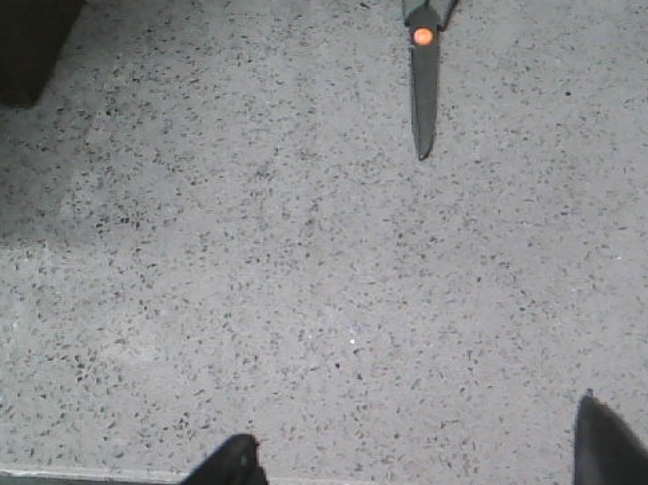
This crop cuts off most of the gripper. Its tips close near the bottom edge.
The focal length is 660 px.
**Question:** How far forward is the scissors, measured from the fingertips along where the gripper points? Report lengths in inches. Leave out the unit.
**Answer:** 11.7

